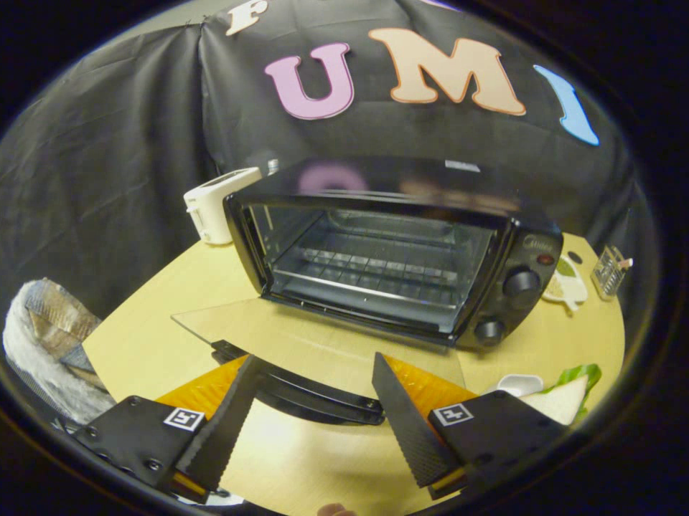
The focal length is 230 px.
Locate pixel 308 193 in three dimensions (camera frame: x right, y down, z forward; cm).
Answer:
(-3.1, -6.6, 20.0)

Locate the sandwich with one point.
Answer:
(563, 398)

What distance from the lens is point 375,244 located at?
0.383 meters

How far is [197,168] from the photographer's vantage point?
25.37 inches

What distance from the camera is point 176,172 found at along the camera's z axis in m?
0.584

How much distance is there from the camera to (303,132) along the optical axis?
625 mm

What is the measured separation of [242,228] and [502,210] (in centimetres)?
25.1

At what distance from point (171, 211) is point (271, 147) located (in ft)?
1.377

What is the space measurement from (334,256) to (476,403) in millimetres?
302

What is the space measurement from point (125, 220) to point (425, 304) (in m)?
0.822

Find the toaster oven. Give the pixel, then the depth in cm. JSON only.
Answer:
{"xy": [385, 265], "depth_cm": 33.2}

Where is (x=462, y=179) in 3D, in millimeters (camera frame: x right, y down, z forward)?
(125, -94, 212)

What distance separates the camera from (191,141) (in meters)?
0.584

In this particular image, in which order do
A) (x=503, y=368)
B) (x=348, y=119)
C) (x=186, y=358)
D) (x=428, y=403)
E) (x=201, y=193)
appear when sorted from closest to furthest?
(x=428, y=403) → (x=503, y=368) → (x=186, y=358) → (x=201, y=193) → (x=348, y=119)

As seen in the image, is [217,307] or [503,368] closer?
[503,368]

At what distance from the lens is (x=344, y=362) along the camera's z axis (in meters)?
0.245

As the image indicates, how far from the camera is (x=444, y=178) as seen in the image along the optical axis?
21.3 centimetres

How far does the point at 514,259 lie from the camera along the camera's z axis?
0.484 ft

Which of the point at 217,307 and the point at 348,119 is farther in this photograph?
the point at 348,119
